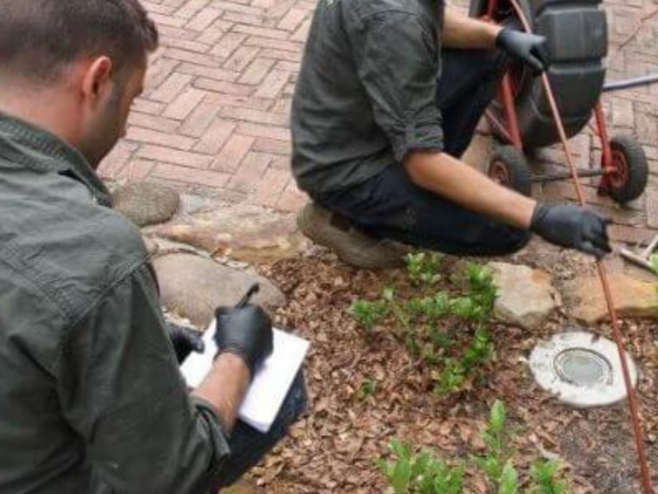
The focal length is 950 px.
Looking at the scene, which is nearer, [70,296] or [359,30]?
[70,296]

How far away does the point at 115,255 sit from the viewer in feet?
4.81

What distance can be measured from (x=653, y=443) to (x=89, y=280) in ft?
6.21

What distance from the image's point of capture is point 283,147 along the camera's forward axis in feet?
13.6

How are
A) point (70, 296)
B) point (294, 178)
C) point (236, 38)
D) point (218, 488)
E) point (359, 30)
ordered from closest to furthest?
point (70, 296) < point (218, 488) < point (359, 30) < point (294, 178) < point (236, 38)

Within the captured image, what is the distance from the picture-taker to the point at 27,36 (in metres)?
1.56

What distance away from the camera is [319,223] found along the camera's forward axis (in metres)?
3.35

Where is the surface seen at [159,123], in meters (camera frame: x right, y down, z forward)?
(-0.73, -0.54, 4.25)

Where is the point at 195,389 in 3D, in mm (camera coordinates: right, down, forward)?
(-268, 290, 2005)

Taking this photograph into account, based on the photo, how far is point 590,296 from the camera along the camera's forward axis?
3246 millimetres

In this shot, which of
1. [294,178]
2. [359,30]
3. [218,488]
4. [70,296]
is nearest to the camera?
[70,296]

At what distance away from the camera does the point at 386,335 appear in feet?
9.86

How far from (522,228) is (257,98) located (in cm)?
203

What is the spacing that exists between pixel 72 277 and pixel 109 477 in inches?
15.5

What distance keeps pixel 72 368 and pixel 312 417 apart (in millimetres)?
1391

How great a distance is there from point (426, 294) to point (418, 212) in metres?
0.31

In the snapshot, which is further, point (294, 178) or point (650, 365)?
point (294, 178)

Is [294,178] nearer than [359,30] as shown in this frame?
No

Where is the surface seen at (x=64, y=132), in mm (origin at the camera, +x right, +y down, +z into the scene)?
(-421, -185, 1576)

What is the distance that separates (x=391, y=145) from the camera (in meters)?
2.95

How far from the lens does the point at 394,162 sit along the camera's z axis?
9.91ft

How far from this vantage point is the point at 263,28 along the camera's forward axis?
5.07m

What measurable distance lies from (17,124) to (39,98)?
0.06 m
